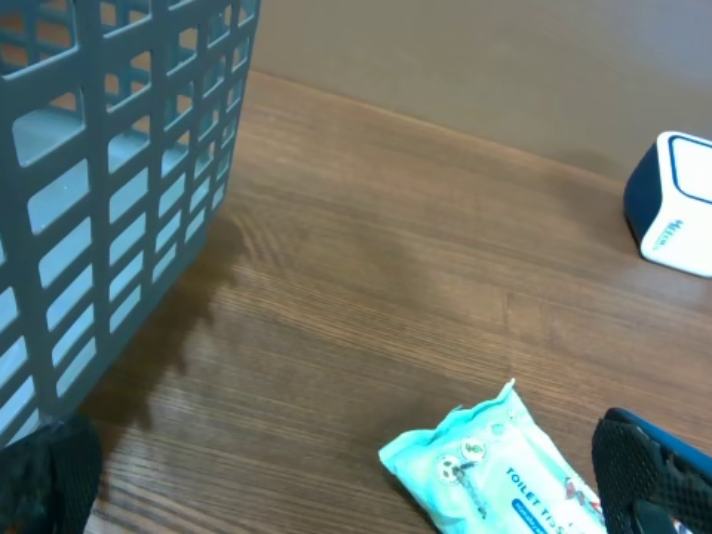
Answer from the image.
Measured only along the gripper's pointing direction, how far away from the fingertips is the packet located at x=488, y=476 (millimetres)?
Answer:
~85 mm.
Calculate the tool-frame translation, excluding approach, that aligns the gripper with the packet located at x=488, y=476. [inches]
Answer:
Right 2.5 in, down 4.3 in.
